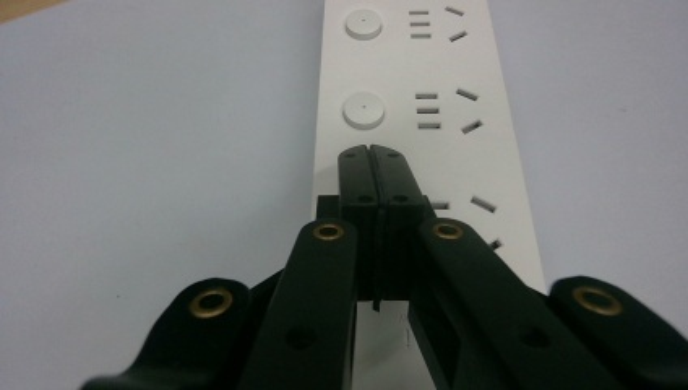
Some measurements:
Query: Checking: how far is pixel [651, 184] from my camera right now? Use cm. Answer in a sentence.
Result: Pixel [651, 184] sits about 14.1 centimetres away.
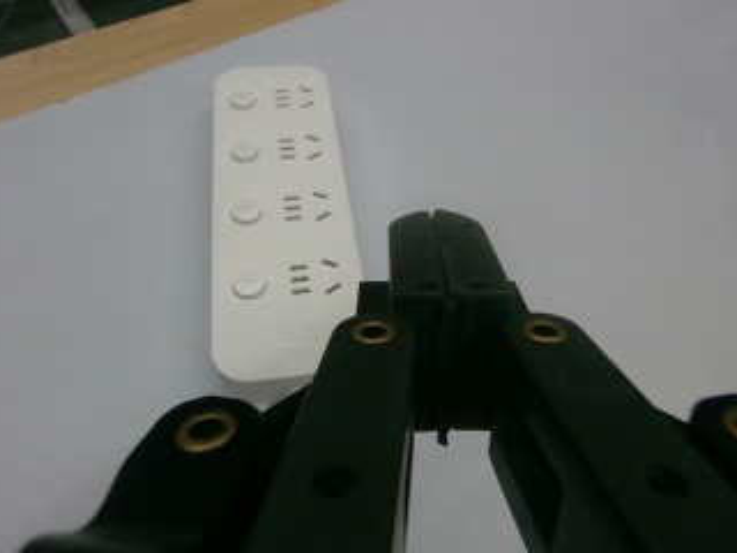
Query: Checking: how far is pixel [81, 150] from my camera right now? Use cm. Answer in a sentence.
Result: Pixel [81, 150] sits about 31.5 centimetres away.
